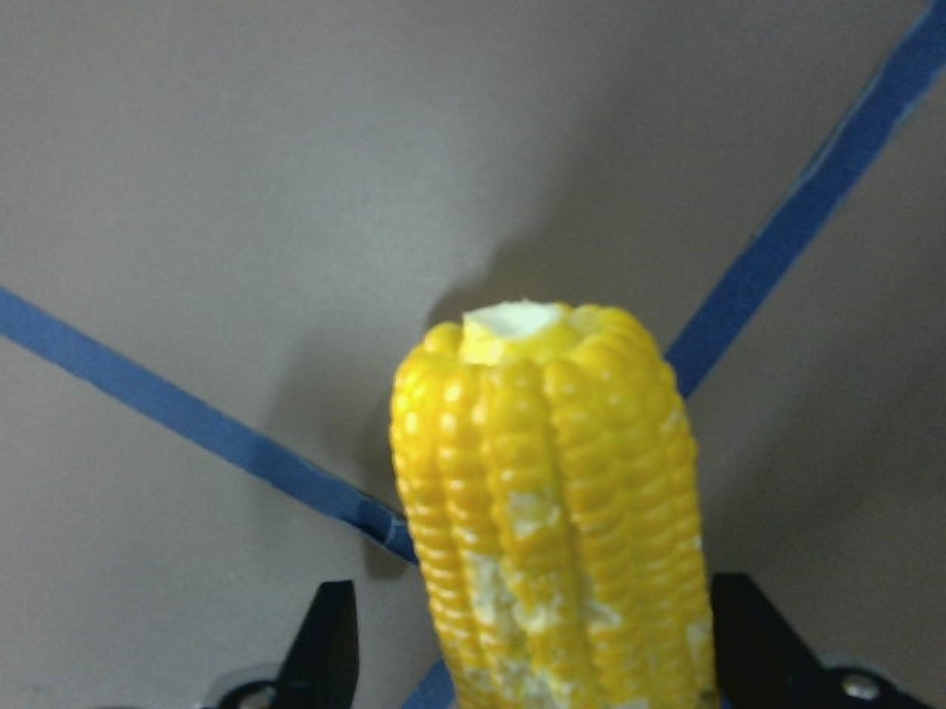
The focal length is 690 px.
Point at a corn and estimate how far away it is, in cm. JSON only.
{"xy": [543, 446], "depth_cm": 10.2}
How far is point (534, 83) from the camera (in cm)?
12.7
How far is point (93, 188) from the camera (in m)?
0.135
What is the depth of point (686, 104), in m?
0.127
